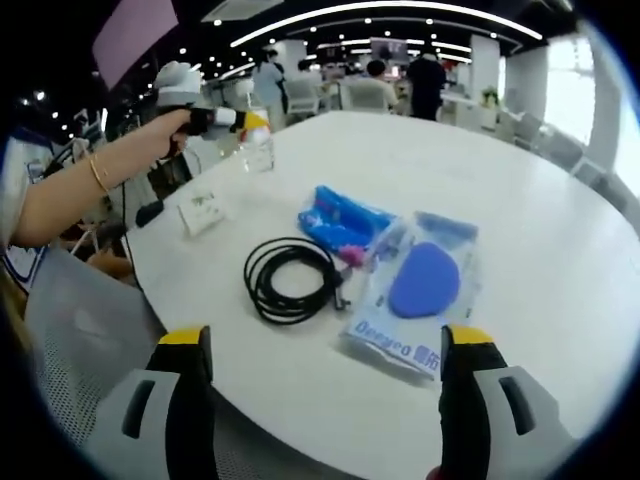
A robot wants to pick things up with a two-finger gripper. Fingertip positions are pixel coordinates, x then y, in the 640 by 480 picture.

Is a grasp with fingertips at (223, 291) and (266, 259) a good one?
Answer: No

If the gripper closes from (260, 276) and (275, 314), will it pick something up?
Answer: No

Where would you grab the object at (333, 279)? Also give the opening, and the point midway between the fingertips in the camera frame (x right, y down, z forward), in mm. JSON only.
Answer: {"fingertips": [[312, 274], [341, 264]], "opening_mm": 37, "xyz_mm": [4, 40, 252]}

